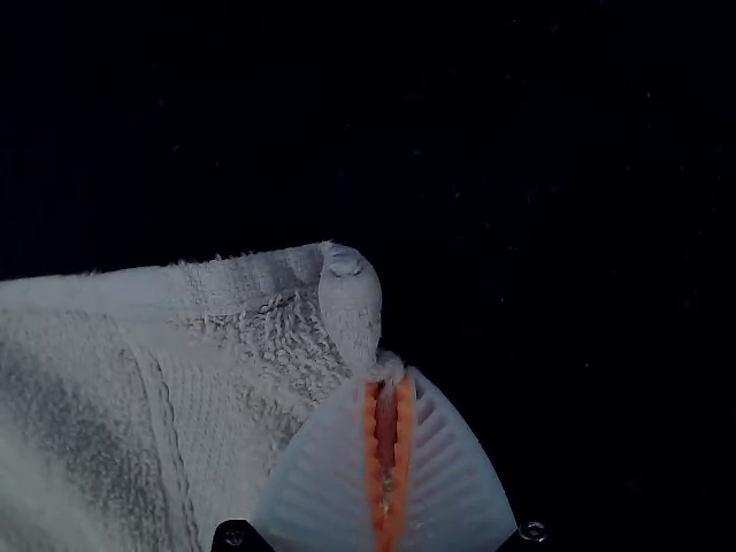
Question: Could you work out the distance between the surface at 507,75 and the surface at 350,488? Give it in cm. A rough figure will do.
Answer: 8 centimetres

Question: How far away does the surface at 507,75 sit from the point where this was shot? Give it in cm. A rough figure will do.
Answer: 10 centimetres

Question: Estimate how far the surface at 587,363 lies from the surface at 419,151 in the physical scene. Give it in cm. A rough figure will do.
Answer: 5 centimetres

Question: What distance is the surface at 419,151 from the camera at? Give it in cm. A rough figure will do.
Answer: 11 centimetres

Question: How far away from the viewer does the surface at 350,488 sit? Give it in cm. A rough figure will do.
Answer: 11 centimetres

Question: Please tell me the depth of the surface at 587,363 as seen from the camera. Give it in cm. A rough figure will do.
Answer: 10 centimetres

